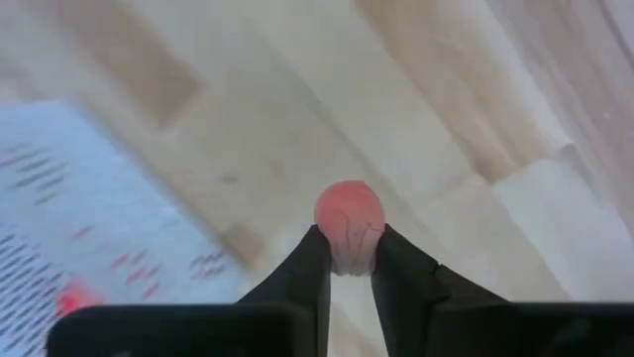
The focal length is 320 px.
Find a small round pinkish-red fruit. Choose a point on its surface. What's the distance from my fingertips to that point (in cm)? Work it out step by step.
Where the fingertips would meet: at (349, 234), depth ~ 10.9 cm
Small round pinkish-red fruit: at (349, 220), depth ~ 9.8 cm
Forward = object depth - fingertip depth = 9.8 - 10.9 = -1.1 cm
Right of the fingertips ~ -0.1 cm
Down from the fingertips ~ -0.6 cm
Distance = sqrt(forward**2 + right**2 + down**2) = sqrt((-1.1)**2 + (-0.1)**2 + (-0.6)**2) = 1.3 cm
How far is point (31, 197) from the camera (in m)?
0.240
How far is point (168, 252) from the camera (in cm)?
24.2
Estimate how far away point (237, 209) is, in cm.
21.9
